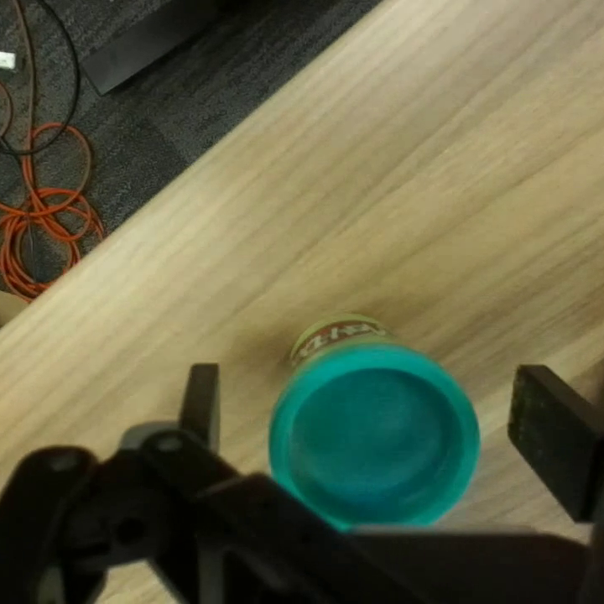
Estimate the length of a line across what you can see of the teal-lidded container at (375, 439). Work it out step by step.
True size ~ 5.2 cm
Opposite edges: (291, 378), (459, 497)
Size in pixels = sqrt((459 - 291)**2 + (497 - 378)**2) = 206 px
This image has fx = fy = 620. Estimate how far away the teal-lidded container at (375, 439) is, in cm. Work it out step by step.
Depth = focal length * true size / size in pixels = 620 * 5.2 / 206 = 15.7 cm
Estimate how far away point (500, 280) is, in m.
0.193
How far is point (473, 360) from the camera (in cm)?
20.0
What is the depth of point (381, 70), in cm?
17.7
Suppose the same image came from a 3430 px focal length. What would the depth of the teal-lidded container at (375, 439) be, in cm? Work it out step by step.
Depth = focal length * true size / size in pixels = 3430 * 5.2 / 206 = 86.6 cm
